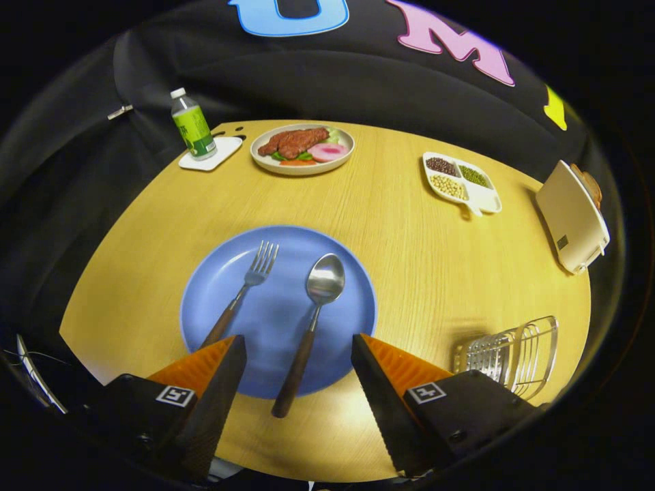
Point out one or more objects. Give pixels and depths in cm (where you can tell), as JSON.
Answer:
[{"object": "fork", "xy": [258, 272], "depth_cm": 23.5}, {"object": "blue plate", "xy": [213, 300], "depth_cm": 21.1}, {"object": "wire holder", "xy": [514, 355]}, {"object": "spoon", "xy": [312, 320], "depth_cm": 20.2}]

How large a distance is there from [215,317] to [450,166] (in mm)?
493

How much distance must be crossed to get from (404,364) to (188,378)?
0.11m

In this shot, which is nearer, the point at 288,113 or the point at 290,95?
the point at 290,95

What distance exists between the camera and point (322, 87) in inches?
18.13

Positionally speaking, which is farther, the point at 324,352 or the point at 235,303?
the point at 235,303

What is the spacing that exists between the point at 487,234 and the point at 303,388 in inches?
13.61

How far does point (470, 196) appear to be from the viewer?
31.8cm

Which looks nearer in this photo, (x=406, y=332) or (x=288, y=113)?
(x=406, y=332)

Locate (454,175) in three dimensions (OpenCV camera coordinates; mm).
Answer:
(249, -155, 362)

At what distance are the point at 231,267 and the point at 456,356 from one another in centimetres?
27.7

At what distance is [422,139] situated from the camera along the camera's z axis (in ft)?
1.58

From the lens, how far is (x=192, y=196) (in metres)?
0.34

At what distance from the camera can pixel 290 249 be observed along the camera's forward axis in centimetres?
25.5

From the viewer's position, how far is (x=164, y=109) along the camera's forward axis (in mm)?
490

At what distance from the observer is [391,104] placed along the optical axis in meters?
0.47

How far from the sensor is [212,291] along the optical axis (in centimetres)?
21.7

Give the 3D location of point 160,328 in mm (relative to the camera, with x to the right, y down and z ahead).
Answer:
(-194, 112, 192)
